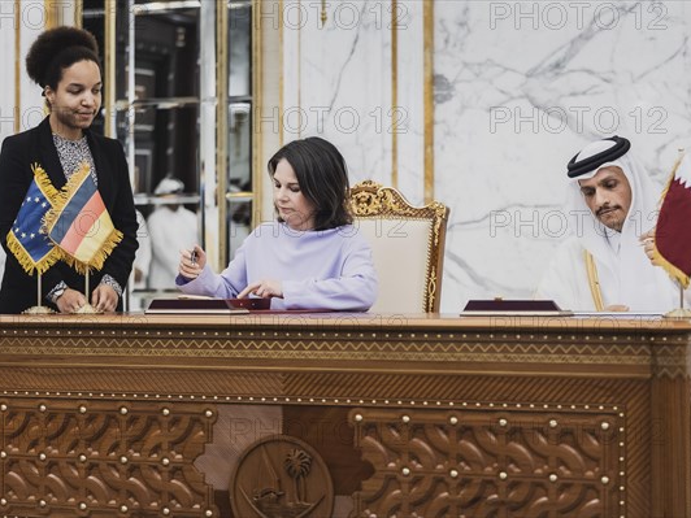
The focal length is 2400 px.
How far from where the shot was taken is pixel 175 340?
20.1ft

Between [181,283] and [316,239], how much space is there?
0.49 metres

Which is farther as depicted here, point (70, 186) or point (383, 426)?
point (70, 186)

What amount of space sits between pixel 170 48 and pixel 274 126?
2.70 feet

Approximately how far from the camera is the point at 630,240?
25.7 ft

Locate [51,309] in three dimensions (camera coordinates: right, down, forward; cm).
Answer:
(-95, 16, 772)

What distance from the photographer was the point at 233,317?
20.1ft

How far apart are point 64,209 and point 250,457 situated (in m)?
1.59

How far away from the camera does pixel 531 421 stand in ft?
18.3

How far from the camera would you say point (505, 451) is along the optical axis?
5.57 meters

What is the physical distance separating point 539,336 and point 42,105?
671 centimetres

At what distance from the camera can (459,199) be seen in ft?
35.6

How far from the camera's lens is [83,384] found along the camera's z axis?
20.7 feet

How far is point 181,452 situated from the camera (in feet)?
19.9

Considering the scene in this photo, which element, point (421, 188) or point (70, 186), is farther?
point (421, 188)

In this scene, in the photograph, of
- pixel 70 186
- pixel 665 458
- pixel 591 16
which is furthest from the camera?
pixel 591 16

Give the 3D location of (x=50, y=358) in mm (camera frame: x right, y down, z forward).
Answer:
(-787, 266, 6404)

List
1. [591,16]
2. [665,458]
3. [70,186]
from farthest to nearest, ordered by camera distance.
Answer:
[591,16] → [70,186] → [665,458]

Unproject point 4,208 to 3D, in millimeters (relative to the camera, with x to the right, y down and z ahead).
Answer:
(-1144, -170, 8065)

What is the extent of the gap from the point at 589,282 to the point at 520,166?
2.71 meters

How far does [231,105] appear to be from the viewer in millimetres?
11739

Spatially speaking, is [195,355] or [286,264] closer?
[195,355]

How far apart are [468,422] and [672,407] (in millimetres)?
571
